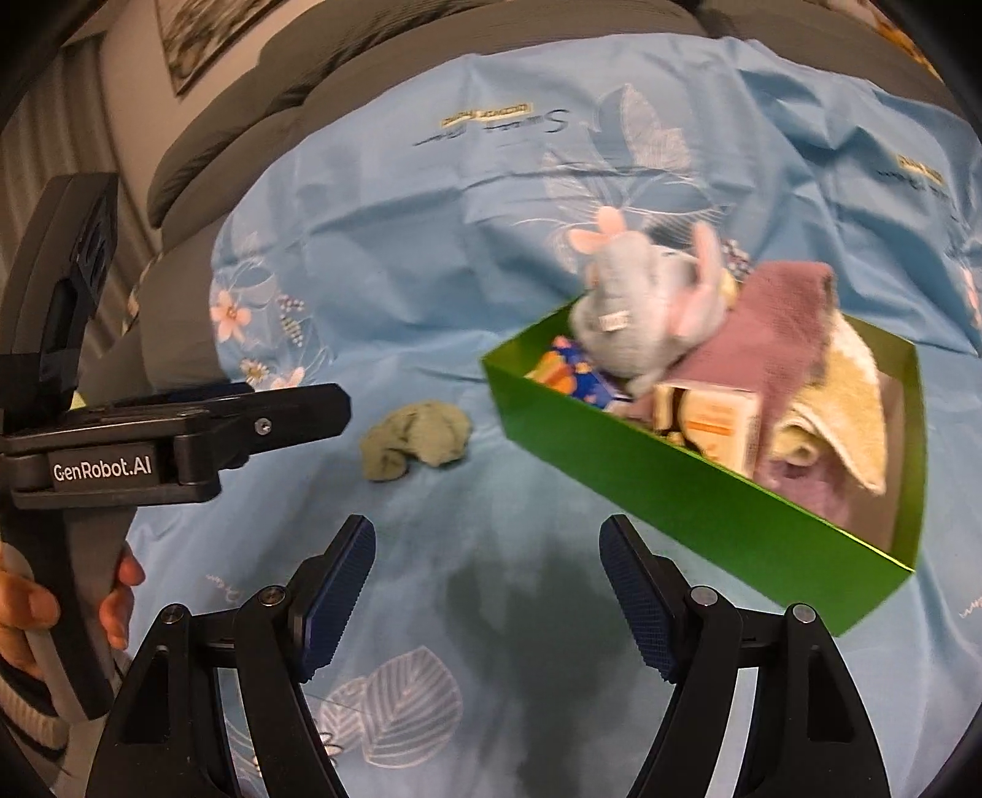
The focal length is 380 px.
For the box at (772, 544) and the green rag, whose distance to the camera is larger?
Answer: Looks like the green rag.
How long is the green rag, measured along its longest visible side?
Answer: Maybe 8.8 cm.
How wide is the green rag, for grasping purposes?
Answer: I'd put it at 4.1 cm.
